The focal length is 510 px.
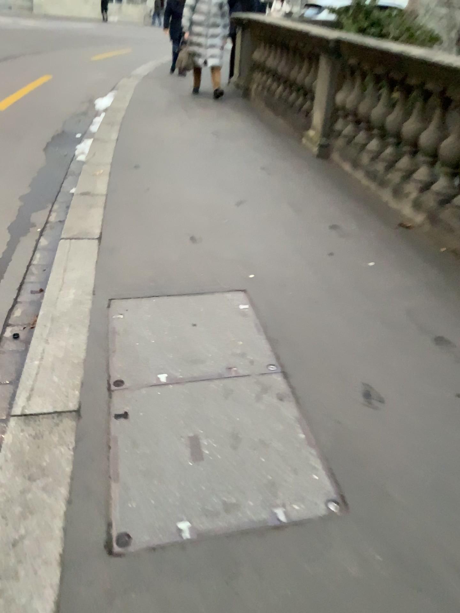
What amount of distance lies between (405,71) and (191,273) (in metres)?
2.19

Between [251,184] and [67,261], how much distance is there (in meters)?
1.82

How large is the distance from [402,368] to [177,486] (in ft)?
3.65

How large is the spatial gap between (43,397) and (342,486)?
1149mm

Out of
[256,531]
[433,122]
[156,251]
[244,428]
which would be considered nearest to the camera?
[256,531]

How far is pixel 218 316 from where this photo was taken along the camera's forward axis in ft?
8.20

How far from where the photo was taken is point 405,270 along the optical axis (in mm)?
2998

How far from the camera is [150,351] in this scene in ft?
7.30

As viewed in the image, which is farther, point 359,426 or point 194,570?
point 359,426

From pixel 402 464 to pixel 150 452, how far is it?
86 centimetres

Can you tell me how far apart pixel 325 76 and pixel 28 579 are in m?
4.68

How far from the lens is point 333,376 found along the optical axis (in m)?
2.13

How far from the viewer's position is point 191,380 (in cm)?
208

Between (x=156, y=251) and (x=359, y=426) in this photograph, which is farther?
(x=156, y=251)

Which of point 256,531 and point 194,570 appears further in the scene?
point 256,531

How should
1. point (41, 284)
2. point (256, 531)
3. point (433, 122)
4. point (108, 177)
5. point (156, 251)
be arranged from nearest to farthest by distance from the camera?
1. point (256, 531)
2. point (41, 284)
3. point (156, 251)
4. point (433, 122)
5. point (108, 177)

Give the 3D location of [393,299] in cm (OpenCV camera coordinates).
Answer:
(87, 0, 270)

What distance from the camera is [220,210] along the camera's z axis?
367cm

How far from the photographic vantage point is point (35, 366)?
6.90ft

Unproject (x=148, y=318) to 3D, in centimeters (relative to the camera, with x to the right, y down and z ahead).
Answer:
(-39, 9, 245)

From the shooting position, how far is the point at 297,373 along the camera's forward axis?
2.14m

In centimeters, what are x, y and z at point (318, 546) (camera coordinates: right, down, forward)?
(26, 71, 147)

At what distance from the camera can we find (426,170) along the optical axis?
3.54m
